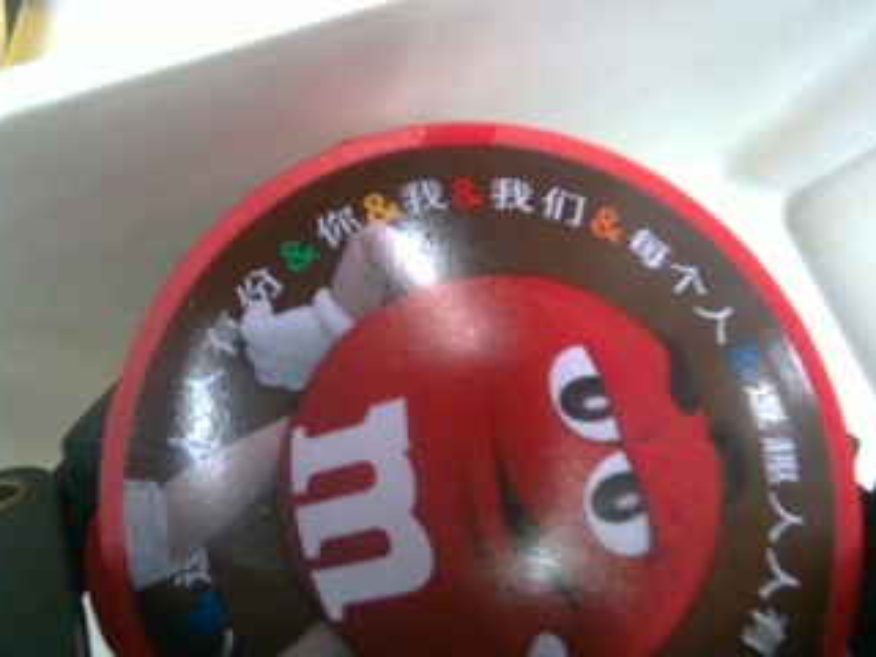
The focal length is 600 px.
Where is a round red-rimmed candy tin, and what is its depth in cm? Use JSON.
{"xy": [477, 444], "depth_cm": 4.4}
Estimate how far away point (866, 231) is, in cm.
12.2
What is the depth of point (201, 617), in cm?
4.2
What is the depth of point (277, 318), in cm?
4.6
